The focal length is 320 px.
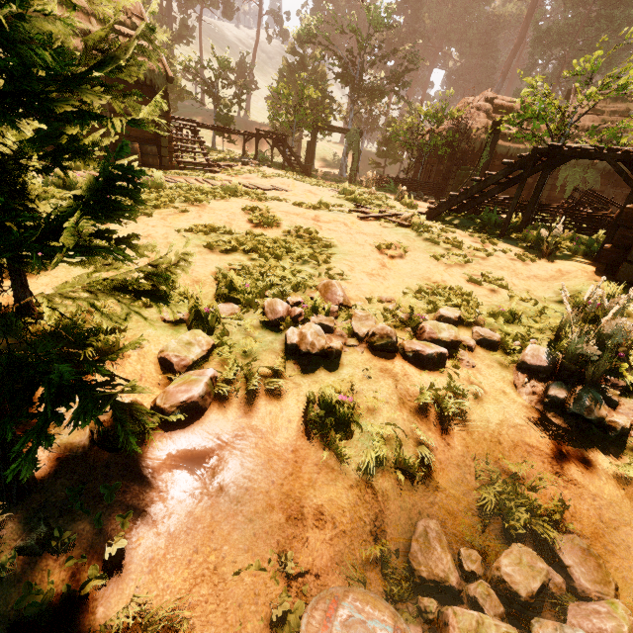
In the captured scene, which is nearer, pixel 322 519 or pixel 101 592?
pixel 101 592

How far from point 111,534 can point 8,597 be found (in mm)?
500

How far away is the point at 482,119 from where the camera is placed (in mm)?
18828

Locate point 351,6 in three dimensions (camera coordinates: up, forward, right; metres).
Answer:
(51.74, 52.81, 5.86)

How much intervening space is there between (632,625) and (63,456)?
4.38m

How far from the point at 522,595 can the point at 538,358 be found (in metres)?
2.70

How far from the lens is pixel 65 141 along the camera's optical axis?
8.65 feet

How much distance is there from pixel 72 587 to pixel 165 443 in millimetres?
995

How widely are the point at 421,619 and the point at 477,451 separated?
1661mm

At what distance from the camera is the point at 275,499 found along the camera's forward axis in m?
2.69

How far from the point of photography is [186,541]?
2.26m

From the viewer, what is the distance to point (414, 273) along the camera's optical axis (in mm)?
6316

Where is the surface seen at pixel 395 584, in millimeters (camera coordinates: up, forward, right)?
(-2158, 2553, 634)

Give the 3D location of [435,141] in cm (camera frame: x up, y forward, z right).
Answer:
(982, 1780, 670)

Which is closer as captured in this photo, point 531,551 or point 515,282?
point 531,551

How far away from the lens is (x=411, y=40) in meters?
49.0

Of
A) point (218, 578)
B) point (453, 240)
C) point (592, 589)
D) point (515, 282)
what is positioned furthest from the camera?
point (453, 240)

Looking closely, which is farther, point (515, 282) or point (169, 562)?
point (515, 282)

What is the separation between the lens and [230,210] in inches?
311

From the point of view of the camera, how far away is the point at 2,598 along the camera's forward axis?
5.69ft

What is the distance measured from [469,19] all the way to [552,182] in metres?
52.0

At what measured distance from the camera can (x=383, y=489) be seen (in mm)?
2908

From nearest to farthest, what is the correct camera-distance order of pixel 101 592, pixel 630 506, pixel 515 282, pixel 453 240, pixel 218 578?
pixel 101 592
pixel 218 578
pixel 630 506
pixel 515 282
pixel 453 240
